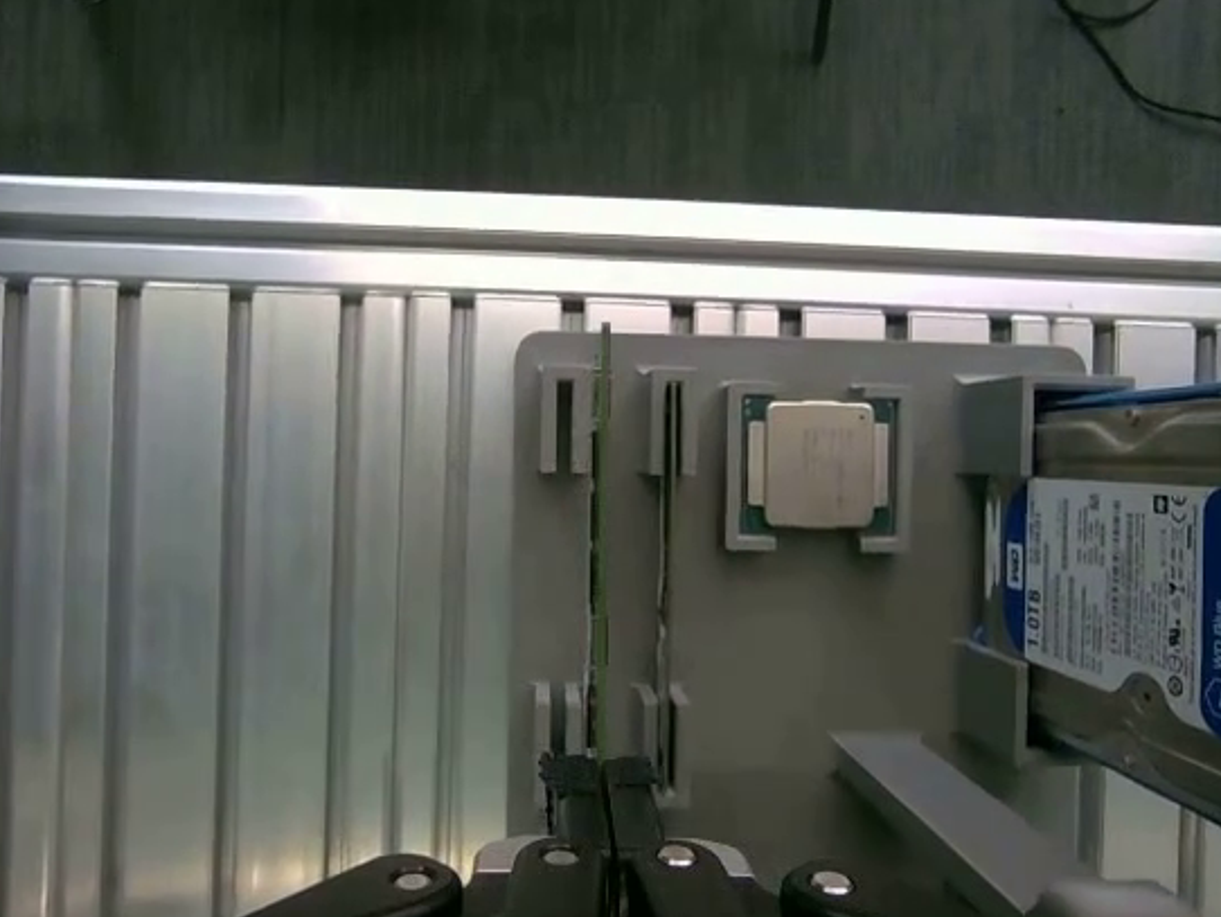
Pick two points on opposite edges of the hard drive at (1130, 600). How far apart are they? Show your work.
Actual size ≈ 10.5 cm
Edges: (1130, 393), (1130, 776)
Size in pixels = 776 − 393 = 383 px
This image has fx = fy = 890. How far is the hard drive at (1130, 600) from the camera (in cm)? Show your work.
Depth = focal length × actual size ÷ size in pixels = 890 × 10.5 ÷ 383 = 24.4 cm
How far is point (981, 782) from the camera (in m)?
0.318
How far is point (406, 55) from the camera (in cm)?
115.2
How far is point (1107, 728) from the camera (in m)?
0.246
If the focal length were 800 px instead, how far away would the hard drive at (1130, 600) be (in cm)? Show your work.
Depth = focal length × actual size ÷ size in pixels = 800 × 10.5 ÷ 383 = 21.9 cm
